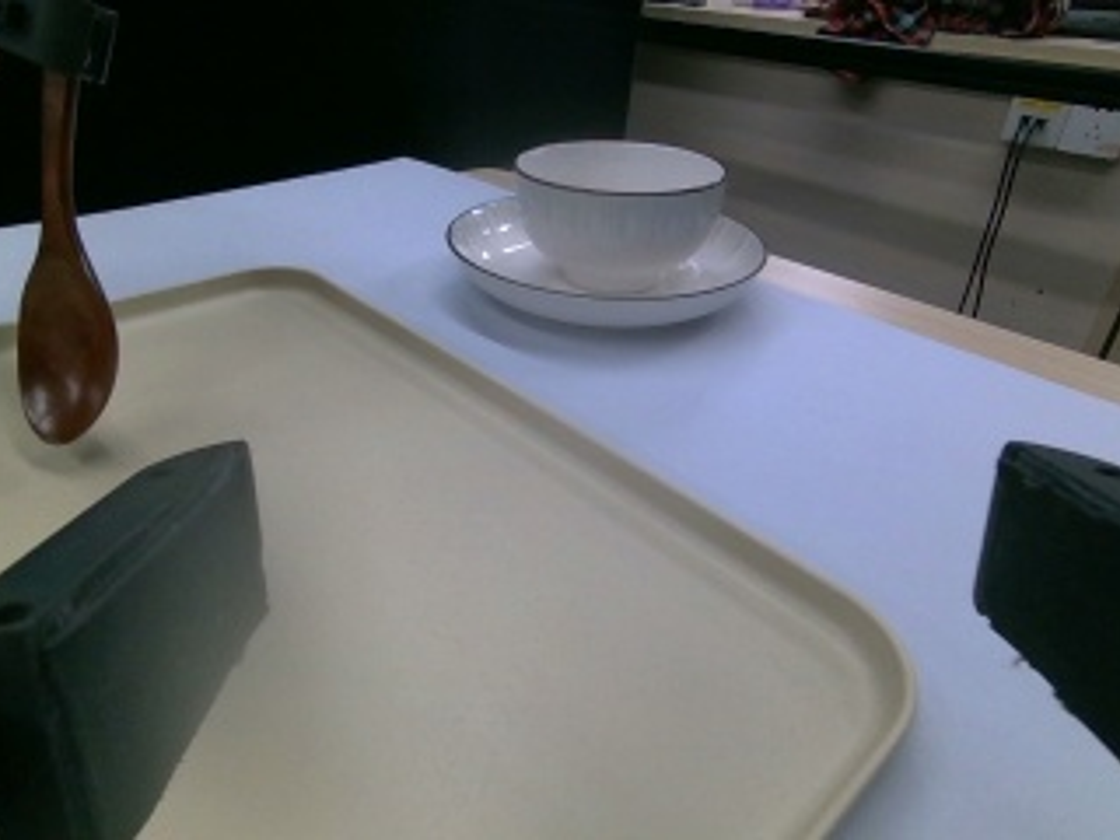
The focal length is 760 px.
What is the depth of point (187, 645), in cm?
7.2
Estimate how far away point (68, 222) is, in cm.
25.1
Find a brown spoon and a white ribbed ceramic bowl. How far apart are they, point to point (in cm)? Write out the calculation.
Brown spoon: at (64, 320), depth: about 25.5 cm
White ribbed ceramic bowl: at (621, 197), depth: about 36.3 cm
Offset across the image: about 21.0 cm
Depth offset = 36.3 - 25.5 = 10.8 cm
Distance = sqrt(offset across the image^2 + depth offset^2) = sqrt(21.0^2 + 10.8^2) = 23.6 cm
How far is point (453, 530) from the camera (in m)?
0.261
